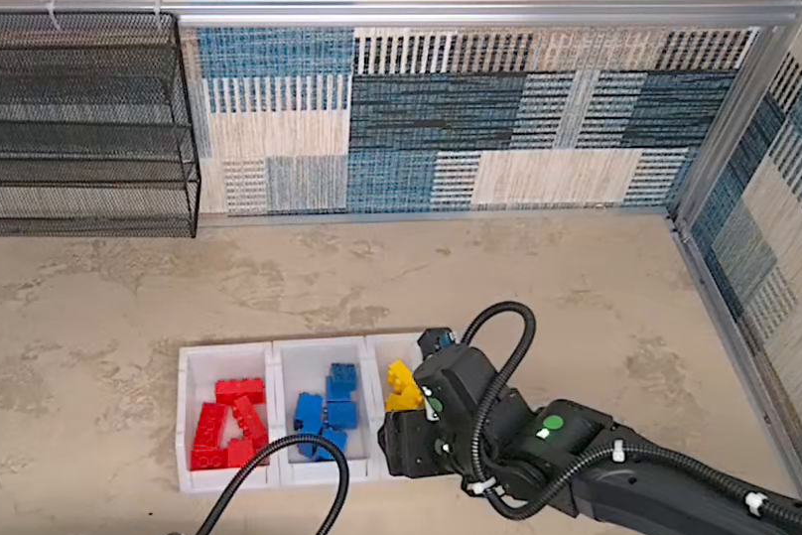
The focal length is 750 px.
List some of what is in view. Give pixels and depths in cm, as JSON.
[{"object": "yellow brick", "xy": [403, 387], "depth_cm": 98.3}, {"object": "red long brick tall", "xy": [207, 453], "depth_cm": 94.2}, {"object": "blue long brick", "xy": [341, 412], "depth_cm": 99.5}, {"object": "blue brick", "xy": [308, 420], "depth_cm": 95.0}, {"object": "red wide brick", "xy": [228, 391], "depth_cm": 99.4}, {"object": "black wire shelf rack", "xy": [44, 124], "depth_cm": 111.8}]
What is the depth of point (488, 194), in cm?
124.7
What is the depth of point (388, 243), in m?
1.198
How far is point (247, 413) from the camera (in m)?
0.981
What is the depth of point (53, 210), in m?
1.234
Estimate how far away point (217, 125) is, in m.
1.131
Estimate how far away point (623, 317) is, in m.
1.103
